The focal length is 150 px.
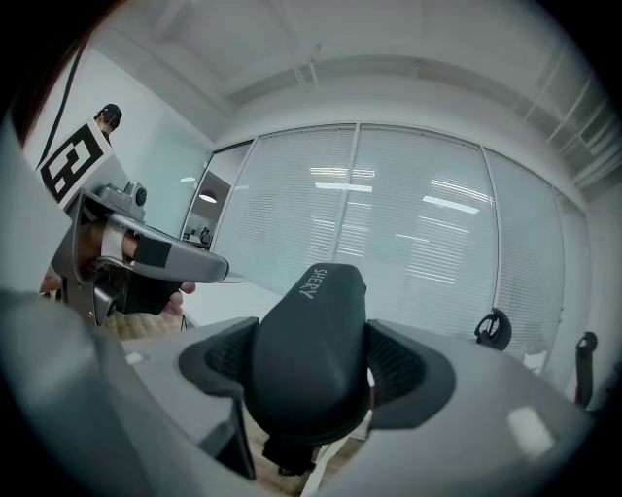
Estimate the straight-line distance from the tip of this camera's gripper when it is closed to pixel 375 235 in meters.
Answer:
0.86

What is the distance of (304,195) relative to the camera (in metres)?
1.08

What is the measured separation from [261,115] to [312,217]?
1813 mm

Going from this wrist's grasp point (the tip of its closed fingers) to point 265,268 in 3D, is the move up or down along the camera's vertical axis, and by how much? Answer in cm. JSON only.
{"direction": "down", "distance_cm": 10.1}

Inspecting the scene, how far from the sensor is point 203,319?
0.37m

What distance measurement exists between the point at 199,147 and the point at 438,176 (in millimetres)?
2817

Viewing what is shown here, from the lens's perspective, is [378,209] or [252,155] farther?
[252,155]

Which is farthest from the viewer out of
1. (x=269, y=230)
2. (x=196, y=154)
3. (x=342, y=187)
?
(x=196, y=154)

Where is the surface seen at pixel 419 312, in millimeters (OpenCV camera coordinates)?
(616, 370, 691)

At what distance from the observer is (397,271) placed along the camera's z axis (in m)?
0.78

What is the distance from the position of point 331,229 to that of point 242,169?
1.22 m

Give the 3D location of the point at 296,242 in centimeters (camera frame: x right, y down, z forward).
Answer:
(-10.3, -3.8, 101.5)

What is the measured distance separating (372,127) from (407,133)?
302 millimetres

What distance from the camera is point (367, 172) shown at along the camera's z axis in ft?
3.11

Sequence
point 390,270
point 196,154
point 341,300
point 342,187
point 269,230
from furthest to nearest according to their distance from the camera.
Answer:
point 196,154 → point 269,230 → point 342,187 → point 390,270 → point 341,300

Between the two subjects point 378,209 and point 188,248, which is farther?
point 378,209

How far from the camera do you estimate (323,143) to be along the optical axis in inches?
44.89

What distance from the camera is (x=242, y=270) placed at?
3.654 feet

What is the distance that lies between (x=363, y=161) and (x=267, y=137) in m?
1.16

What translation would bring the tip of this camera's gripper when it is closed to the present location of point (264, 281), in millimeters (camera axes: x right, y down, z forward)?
(-336, 199, 924)

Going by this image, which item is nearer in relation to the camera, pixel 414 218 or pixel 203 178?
pixel 414 218

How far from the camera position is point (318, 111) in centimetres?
126.3

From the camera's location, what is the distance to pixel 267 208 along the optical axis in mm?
1164

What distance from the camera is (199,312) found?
1.325ft

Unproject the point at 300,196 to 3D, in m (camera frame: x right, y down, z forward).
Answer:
(-0.084, -0.391, 1.087)

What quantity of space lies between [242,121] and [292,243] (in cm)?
214.6

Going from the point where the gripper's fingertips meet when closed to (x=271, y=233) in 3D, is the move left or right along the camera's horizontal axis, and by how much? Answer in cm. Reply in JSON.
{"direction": "left", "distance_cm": 30.0}
